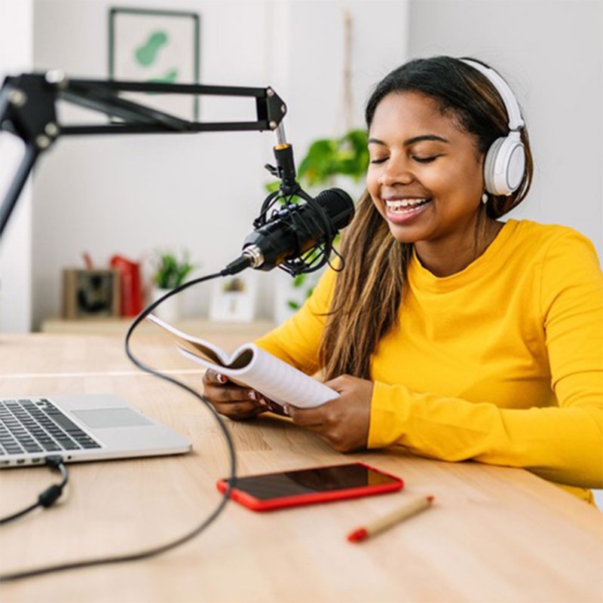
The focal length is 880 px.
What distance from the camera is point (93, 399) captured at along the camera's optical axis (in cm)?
142

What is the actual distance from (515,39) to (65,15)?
185cm

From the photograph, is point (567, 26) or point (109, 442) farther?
point (567, 26)

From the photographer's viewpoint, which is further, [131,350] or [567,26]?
[567,26]

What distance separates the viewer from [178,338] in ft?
4.06

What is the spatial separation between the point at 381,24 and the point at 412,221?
7.81 feet

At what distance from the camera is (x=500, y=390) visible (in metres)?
1.36

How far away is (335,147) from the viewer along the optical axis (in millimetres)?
3410

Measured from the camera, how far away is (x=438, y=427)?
1109mm

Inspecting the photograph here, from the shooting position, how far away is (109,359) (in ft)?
6.68

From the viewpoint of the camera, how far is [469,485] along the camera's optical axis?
1003 mm

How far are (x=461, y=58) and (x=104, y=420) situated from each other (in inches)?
32.5

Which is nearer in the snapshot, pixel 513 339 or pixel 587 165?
pixel 513 339

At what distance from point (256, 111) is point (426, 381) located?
0.58 metres

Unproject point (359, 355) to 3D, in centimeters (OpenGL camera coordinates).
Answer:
(10, -9, -149)

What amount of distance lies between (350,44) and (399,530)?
301 cm

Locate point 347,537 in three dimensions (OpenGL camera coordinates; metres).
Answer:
(0.04, -0.22, -0.81)

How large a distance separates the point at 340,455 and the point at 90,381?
714 mm

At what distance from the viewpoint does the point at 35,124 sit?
2.18 feet

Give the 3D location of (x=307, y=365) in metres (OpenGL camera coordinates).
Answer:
(0.01, -0.12, -1.66)

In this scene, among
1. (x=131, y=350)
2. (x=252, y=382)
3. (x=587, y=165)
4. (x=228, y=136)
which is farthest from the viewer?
(x=228, y=136)

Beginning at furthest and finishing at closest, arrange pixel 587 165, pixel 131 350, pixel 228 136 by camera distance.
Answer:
pixel 228 136 > pixel 587 165 > pixel 131 350

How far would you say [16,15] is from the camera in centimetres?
339
